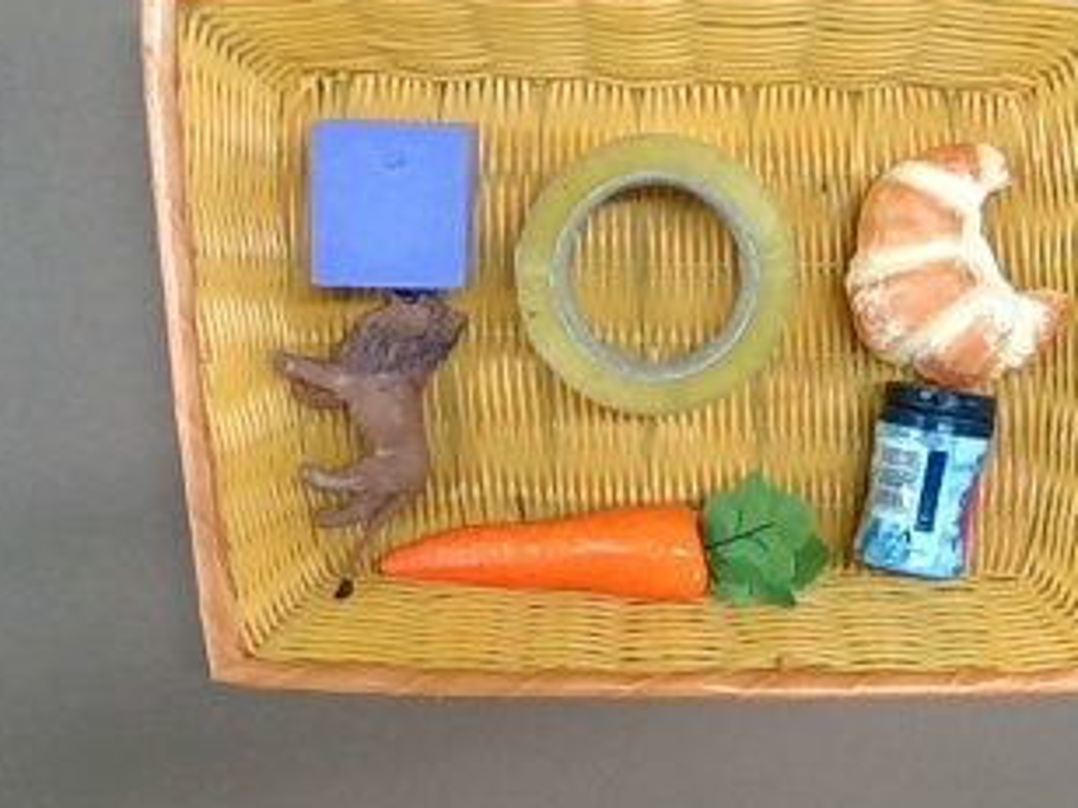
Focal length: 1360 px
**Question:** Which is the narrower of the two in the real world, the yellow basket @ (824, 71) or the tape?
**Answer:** tape

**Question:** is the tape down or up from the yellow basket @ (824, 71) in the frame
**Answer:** down

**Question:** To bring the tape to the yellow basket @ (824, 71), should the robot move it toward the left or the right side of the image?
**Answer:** right

